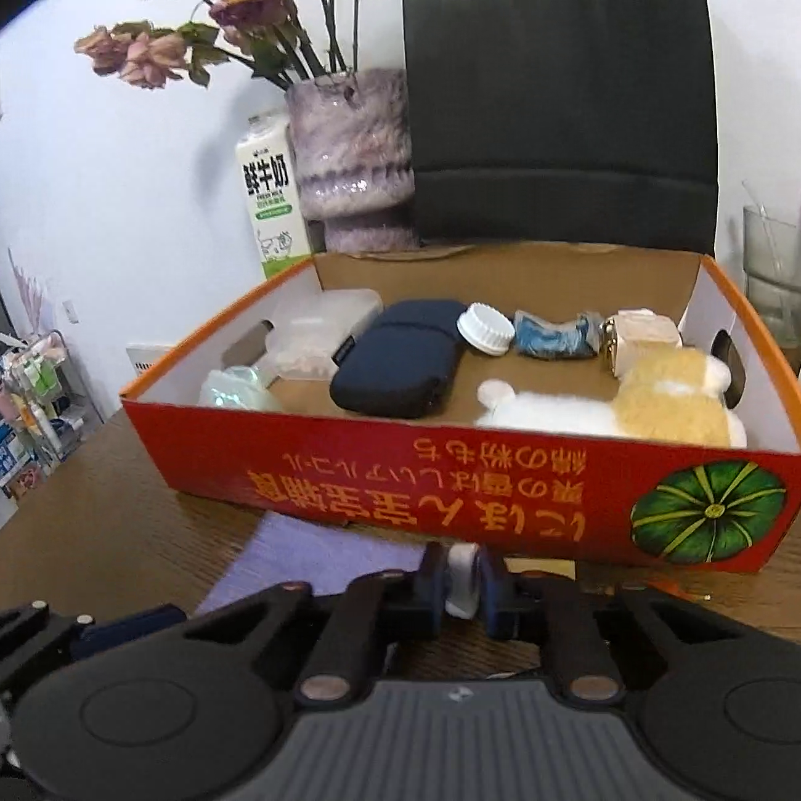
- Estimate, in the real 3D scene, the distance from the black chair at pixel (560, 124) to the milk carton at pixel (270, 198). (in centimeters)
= 32.1
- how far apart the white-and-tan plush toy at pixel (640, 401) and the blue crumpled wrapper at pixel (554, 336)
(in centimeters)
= 13.9
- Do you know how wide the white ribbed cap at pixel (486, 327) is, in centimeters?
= 4.1
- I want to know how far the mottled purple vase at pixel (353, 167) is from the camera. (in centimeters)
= 35.1
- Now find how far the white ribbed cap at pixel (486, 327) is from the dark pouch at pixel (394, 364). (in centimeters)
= 7.6
